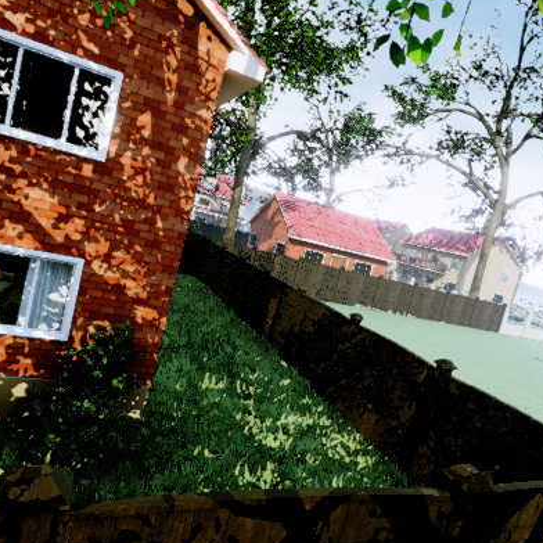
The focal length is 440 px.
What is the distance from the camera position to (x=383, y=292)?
31.7 m

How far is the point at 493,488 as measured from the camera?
3974mm

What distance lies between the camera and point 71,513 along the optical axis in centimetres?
257

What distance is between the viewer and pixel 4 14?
6452 millimetres

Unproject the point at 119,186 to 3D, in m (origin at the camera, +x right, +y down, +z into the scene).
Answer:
(-2.46, -1.39, 7.40)

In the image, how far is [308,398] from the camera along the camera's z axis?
1126 cm

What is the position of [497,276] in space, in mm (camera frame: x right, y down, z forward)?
(29943, 681, 56867)

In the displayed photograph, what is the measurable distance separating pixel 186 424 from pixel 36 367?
9.11ft

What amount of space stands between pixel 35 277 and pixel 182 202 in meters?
2.60

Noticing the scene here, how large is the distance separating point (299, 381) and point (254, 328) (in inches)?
173

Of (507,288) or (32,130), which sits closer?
(32,130)

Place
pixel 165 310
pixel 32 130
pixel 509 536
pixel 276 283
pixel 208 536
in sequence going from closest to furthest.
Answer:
pixel 208 536 < pixel 509 536 < pixel 165 310 < pixel 32 130 < pixel 276 283

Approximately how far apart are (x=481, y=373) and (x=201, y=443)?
52.8 ft

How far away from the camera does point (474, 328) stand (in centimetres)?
3537

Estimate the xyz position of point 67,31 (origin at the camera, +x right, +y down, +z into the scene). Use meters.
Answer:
(-3.00, -3.55, 6.74)

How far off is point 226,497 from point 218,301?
17.1m

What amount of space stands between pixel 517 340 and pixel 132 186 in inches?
1448

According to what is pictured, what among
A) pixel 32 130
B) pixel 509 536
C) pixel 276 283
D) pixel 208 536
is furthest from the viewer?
pixel 276 283

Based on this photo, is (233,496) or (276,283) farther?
(276,283)

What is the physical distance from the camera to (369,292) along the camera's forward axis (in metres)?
31.3

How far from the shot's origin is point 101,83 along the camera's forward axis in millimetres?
7174

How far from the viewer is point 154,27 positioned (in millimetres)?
7131
